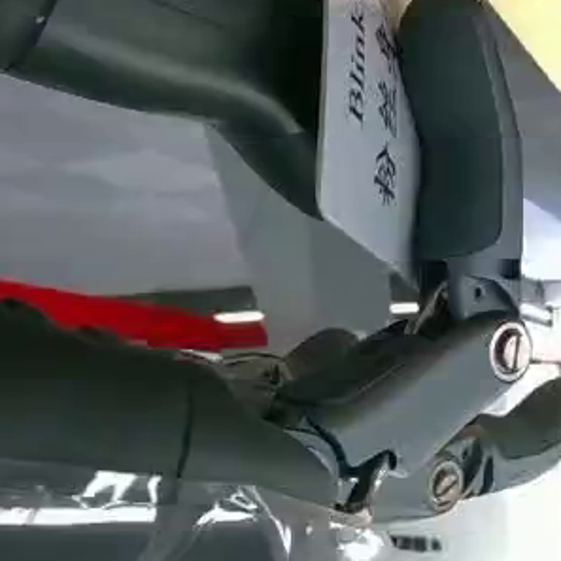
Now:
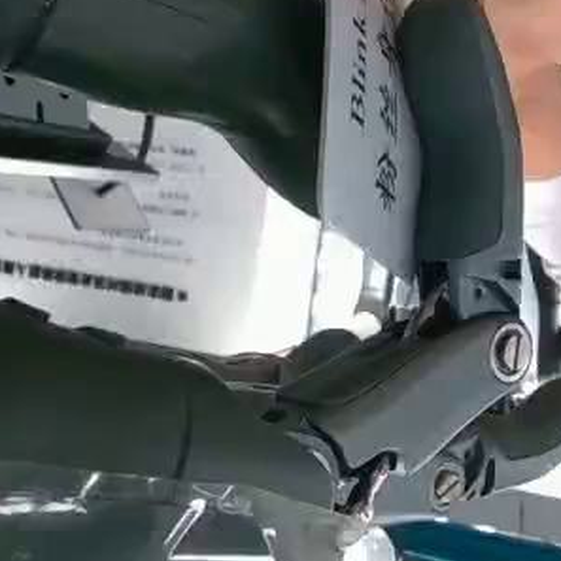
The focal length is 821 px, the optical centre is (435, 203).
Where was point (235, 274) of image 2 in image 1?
[485, 517]
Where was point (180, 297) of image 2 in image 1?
[433, 547]
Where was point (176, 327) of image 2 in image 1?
out of view
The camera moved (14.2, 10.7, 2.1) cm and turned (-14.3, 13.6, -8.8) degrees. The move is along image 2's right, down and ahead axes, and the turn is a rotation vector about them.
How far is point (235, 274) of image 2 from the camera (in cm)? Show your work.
Same point in image 1: (485, 517)
Lens distortion: small
With the camera's turn undone = (485, 517) rotated by (14.3, -13.6, 8.8) degrees = (260, 291)
Disparity in x = 260 − 235 = 25 px
Pixels from centre = 260 − 435 = -175 px
Depth = (focal length × move right − pixels from centre × move ahead) ÷ disparity = (821 × 14.2 − (-175) × 2.1) ÷ 25 = (11658.2 − (-367.5)) ÷ 25 = 12025.7 ÷ 25 = 481.0 cm
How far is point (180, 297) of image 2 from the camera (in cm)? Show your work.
Same point in image 1: (433, 547)
Lens distortion: small
With the camera's turn undone = (433, 547) rotated by (14.3, -13.6, 8.8) degrees = (205, 313)
Disparity in x = 205 − 180 = 25 px
Pixels from centre = 205 − 435 = -230 px
Depth = (focal length × move right − pixels from centre × move ahead) ÷ disparity = (821 × 14.2 − (-230) × 2.1) ÷ 25 = (11658.2 − (-483)) ÷ 25 = 12141.2 ÷ 25 = 485.6 cm
